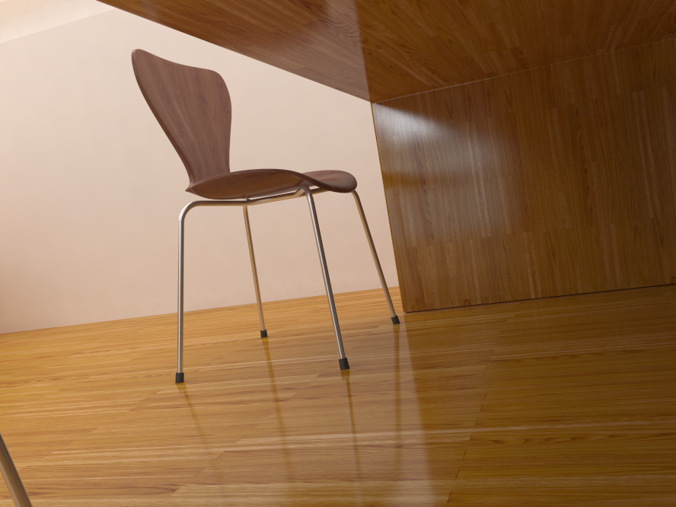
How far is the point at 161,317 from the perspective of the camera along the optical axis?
2620 mm

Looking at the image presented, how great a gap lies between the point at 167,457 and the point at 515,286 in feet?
3.40

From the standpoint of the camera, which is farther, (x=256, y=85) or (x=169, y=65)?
(x=256, y=85)

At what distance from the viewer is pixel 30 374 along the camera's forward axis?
177 cm

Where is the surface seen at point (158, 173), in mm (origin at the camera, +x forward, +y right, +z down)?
(2641, -700, -311)

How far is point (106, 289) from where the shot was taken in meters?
2.78

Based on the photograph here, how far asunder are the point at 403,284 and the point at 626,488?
45.9 inches

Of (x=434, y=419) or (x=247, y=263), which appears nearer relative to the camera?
(x=434, y=419)

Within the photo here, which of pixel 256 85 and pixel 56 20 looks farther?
pixel 56 20

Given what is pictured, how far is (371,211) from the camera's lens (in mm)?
2381

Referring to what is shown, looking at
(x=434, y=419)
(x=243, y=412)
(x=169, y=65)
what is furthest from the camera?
(x=169, y=65)

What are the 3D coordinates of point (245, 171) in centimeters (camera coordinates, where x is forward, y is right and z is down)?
(130, -18, -16)

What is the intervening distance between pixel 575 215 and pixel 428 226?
358 mm

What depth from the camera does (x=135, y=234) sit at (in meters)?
2.71

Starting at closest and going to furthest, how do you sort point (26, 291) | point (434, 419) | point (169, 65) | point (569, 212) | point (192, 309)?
1. point (434, 419)
2. point (169, 65)
3. point (569, 212)
4. point (192, 309)
5. point (26, 291)

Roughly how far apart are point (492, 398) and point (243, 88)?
6.00 ft

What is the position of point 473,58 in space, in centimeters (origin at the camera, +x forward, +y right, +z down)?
(139, 28, -40)

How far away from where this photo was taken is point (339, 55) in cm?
117

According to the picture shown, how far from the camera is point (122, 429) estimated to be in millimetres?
1097

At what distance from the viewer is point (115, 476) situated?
2.88 feet

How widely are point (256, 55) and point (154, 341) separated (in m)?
1.18

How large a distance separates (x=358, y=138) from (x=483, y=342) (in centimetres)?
123

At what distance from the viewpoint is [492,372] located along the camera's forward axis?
1.08 m
